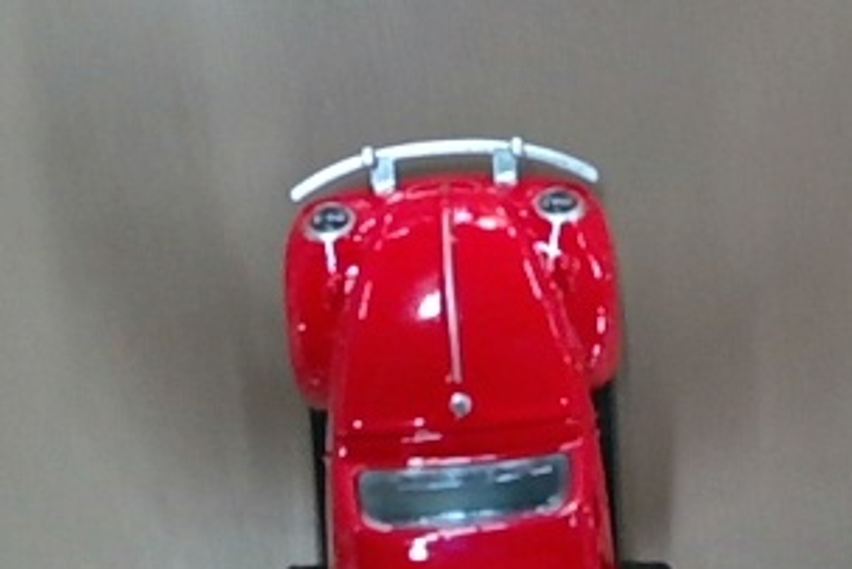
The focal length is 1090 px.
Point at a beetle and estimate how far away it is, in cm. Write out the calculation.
Location: (447, 292)
Edge pixels: (321, 511), (612, 502)
Size in pixels = √((612 − 321)² + (511 − 502)²) = 291 px
Physical size ≈ 3.9 cm
Distance from the camera = focal length × physical size ÷ size in pixels = 1090 × 3.9 ÷ 291 = 14.6 cm
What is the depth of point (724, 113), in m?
0.170
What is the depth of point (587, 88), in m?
0.167
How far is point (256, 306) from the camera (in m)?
0.166
